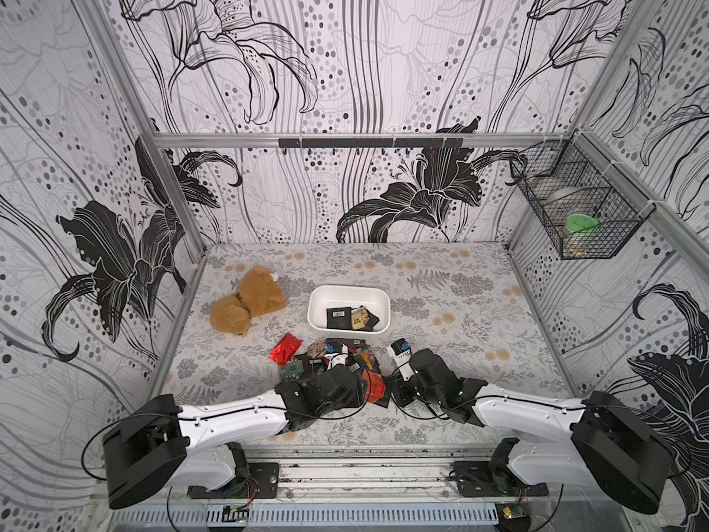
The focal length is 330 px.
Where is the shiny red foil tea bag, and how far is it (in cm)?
(284, 351), 94.3 cm
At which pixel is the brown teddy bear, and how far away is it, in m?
(260, 292), 0.971 m
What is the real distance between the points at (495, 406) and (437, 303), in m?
0.523
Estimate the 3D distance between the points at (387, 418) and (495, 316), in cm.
48.2
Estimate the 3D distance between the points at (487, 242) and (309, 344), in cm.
78.7
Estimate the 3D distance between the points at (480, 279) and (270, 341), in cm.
73.5
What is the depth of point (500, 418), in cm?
57.0
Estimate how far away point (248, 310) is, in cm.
97.9
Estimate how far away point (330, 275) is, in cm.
115.1
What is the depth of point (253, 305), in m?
0.971
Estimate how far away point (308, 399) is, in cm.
63.5
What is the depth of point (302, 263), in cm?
118.7
